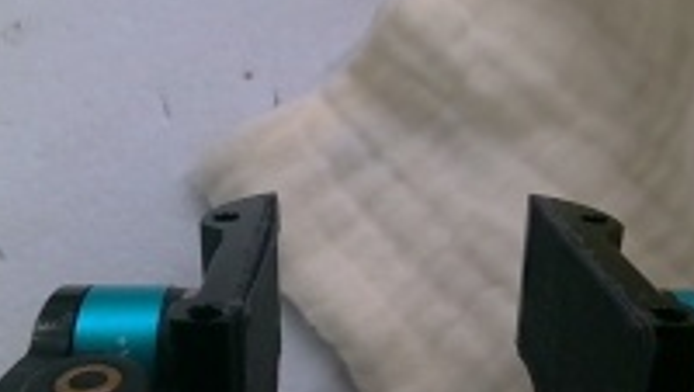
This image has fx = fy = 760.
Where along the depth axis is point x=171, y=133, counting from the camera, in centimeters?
Approx. 13.7 centimeters.
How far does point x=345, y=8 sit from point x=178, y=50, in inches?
Approx. 1.4 inches.
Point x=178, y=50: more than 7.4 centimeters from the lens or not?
Yes.
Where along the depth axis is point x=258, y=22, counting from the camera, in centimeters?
Approx. 15.3 centimeters.
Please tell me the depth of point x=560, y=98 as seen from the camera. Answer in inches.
Approx. 5.4 inches.
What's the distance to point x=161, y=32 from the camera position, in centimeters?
Approx. 14.8 centimeters.
